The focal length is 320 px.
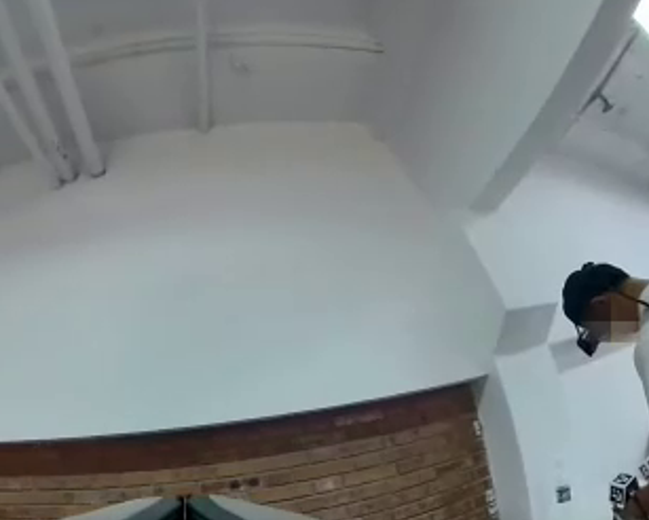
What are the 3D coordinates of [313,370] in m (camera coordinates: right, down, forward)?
(-0.023, 0.404, 1.162)

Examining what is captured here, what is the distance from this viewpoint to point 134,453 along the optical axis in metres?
0.870

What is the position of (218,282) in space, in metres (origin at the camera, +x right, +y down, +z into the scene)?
(-0.417, 0.080, 1.250)

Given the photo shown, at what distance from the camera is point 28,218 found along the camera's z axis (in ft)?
3.811

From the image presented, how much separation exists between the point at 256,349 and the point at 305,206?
793mm

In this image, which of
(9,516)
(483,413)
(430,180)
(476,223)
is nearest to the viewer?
(9,516)

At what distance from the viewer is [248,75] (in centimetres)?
174.6

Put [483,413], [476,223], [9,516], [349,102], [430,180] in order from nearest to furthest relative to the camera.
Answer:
1. [9,516]
2. [483,413]
3. [476,223]
4. [430,180]
5. [349,102]

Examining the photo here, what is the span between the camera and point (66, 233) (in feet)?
3.854

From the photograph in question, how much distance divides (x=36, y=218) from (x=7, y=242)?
0.637 ft

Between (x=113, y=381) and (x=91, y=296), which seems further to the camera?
(x=91, y=296)

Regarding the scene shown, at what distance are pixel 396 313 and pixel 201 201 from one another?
3.343ft

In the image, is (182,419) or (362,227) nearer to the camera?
(182,419)

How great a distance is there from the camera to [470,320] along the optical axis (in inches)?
59.67

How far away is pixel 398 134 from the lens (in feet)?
6.678

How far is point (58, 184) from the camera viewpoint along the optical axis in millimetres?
1317

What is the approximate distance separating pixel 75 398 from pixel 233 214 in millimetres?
1065

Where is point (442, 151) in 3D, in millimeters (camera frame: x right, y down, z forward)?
(620, -559, 1759)

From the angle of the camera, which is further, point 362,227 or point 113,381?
point 362,227

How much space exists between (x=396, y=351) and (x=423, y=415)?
0.324m

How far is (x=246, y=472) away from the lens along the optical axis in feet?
3.220

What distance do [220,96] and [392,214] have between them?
3.745 feet

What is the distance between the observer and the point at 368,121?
2.266 meters
